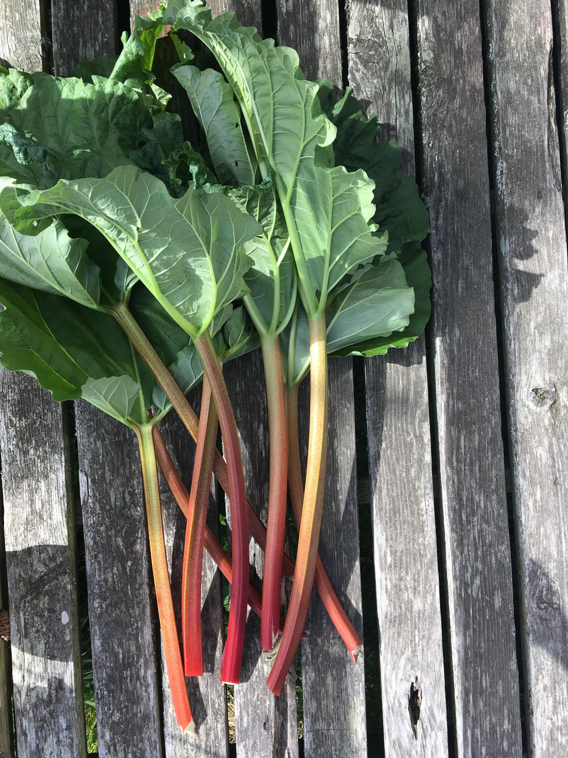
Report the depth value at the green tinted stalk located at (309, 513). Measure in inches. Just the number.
25.1
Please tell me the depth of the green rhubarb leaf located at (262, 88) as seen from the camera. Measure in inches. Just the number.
22.5
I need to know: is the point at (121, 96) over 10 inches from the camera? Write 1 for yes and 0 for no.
1
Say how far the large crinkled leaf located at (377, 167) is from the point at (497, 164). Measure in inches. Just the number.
6.1
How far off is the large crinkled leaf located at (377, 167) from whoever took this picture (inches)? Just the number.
25.3
